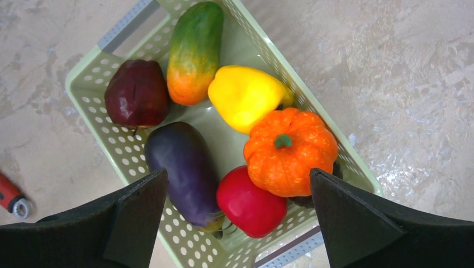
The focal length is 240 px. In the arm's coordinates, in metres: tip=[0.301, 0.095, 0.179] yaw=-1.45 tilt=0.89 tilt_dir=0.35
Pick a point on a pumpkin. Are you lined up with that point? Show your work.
Pumpkin: pixel (290, 147)
Going straight down, the gripper lands at: (257, 171)
Error right in the image ~ 0.028 m
Error up in the image ~ 0.021 m
Image right, in the arm's axes = (cos(yaw), sin(yaw)) = (cos(-1.45), sin(-1.45)) = (0.121, -0.993)
Image up, in the arm's axes = (-sin(yaw), cos(yaw)) = (0.993, 0.121)
Move = error right * image right + error up * image up = 0.028 * (0.121, -0.993) + 0.021 * (0.993, 0.121) = (0.024, -0.025) m
Goal = tip + move = (0.301, 0.095) + (0.024, -0.025) = (0.325, 0.070) m
Length of the move = sqrt(0.024**2 + (-0.025)**2) = 0.035 m
Lined up (within 0.02 m)? 0.035 >= 0.02, so no
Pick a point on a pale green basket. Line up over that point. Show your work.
Pale green basket: pixel (196, 250)
Going straight down, the gripper lands at: (257, 171)
Error right in the image ~ -0.082 m
Error up in the image ~ -0.098 m
Image right, in the arm's axes = (cos(yaw), sin(yaw)) = (cos(-1.45), sin(-1.45)) = (0.121, -0.993)
Image up, in the arm's axes = (-sin(yaw), cos(yaw)) = (0.993, 0.121)
Move = error right * image right + error up * image up = -0.082 * (0.121, -0.993) + (-0.098) * (0.993, 0.121) = (-0.107, 0.070) m
Goal = tip + move = (0.301, 0.095) + (-0.107, 0.070) = (0.194, 0.165) m
Length of the move = sqrt((-0.107)**2 + 0.070**2) = 0.128 m
Lined up before moving (within 0.02 m)? 0.128 >= 0.02, so no
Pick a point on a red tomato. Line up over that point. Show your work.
Red tomato: pixel (254, 209)
Going straight down, the gripper lands at: (257, 171)
Error right in the image ~ -0.010 m
Error up in the image ~ -0.039 m
Image right, in the arm's axes = (cos(yaw), sin(yaw)) = (cos(-1.45), sin(-1.45)) = (0.121, -0.993)
Image up, in the arm's axes = (-sin(yaw), cos(yaw)) = (0.993, 0.121)
Move = error right * image right + error up * image up = -0.010 * (0.121, -0.993) + (-0.039) * (0.993, 0.121) = (-0.040, 0.005) m
Goal = tip + move = (0.301, 0.095) + (-0.040, 0.005) = (0.261, 0.100) m
Length of the move = sqrt((-0.040)**2 + 0.005**2) = 0.040 m
Lined up before moving (within 0.02 m)? 0.040 >= 0.02, so no
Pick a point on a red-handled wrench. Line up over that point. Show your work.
Red-handled wrench: pixel (14, 201)
Going straight down, the gripper lands at: (257, 171)
Error right in the image ~ -0.417 m
Error up in the image ~ -0.066 m
Image right, in the arm's axes = (cos(yaw), sin(yaw)) = (cos(-1.45), sin(-1.45)) = (0.121, -0.993)
Image up, in the arm's axes = (-sin(yaw), cos(yaw)) = (0.993, 0.121)
Move = error right * image right + error up * image up = -0.417 * (0.121, -0.993) + (-0.066) * (0.993, 0.121) = (-0.116, 0.406) m
Goal = tip + move = (0.301, 0.095) + (-0.116, 0.406) = (0.185, 0.501) m
Length of the move = sqrt((-0.116)**2 + 0.406**2) = 0.422 m
Lined up before moving (within 0.02 m)? 0.422 >= 0.02, so no
